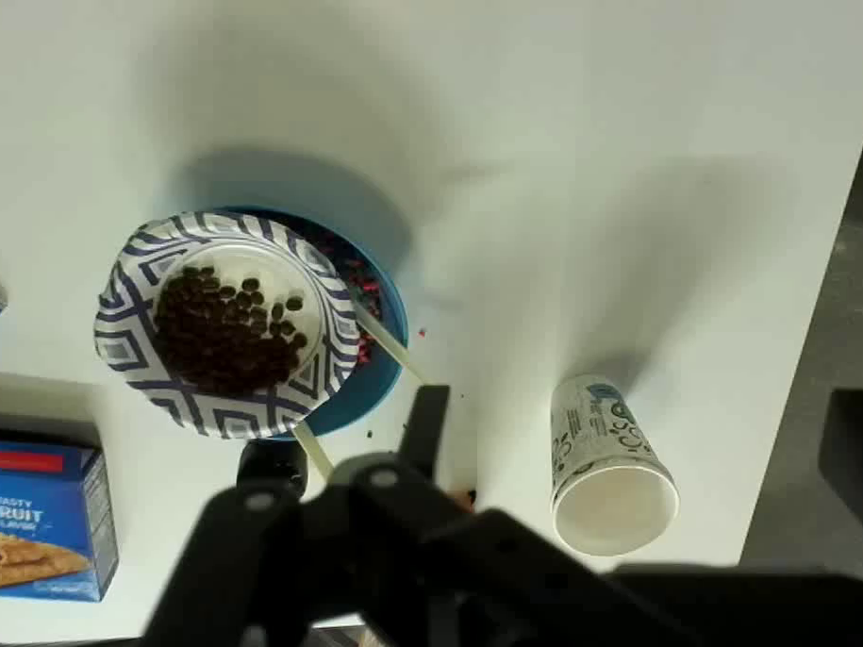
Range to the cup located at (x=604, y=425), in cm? Depth: 51cm.
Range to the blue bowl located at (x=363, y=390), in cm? Depth: 49cm.
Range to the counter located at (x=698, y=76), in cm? Depth: 45cm.
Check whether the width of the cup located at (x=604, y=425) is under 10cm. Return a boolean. True
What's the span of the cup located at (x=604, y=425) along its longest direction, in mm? Somewhere around 131mm.
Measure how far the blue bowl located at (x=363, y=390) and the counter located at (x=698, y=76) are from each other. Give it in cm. 31cm
